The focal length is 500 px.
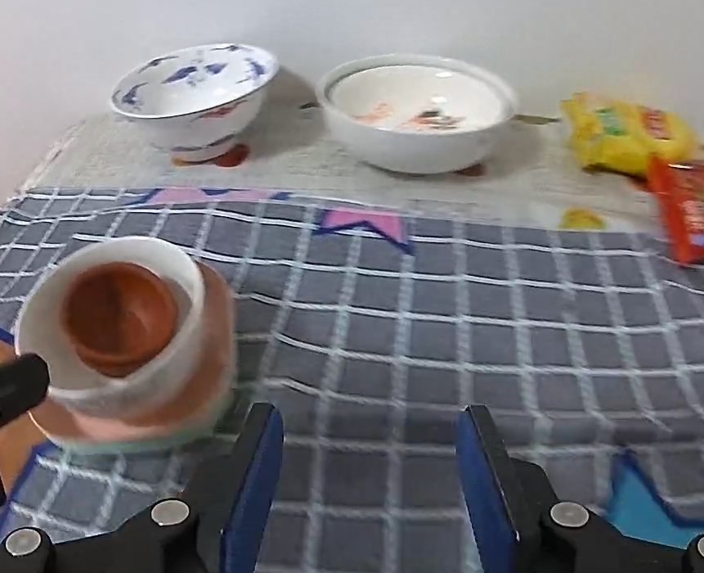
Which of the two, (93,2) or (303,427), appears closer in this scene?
(303,427)

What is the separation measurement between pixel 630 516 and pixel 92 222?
0.476m

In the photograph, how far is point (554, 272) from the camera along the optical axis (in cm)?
38.1

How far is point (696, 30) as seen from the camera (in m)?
0.465

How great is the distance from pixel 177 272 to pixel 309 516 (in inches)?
6.45

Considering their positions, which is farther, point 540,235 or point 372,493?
point 540,235

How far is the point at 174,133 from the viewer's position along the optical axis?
0.440 m

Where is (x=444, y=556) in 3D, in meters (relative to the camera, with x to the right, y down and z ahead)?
(0.048, 0.144, 0.239)

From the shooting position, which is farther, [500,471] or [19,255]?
[19,255]

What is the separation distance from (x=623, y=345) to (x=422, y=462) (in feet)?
0.586

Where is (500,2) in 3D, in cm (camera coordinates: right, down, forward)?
(16.6, -32.3, 49.0)

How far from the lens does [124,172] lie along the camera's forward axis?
49.7cm

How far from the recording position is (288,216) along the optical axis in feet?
1.365

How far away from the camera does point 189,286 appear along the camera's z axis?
0.953ft

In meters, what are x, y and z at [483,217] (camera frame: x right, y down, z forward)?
(0.114, -0.060, 0.424)

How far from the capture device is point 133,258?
30.5cm

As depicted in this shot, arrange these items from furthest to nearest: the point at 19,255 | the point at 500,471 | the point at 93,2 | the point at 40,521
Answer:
the point at 93,2, the point at 19,255, the point at 40,521, the point at 500,471

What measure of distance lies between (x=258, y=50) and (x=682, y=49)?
0.524m

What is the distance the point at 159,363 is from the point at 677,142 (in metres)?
0.556

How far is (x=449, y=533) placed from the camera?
24.7cm

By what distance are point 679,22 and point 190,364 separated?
64.7 cm

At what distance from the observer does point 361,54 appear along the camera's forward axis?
21.60 inches

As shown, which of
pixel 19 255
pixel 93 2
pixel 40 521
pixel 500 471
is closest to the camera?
pixel 500 471
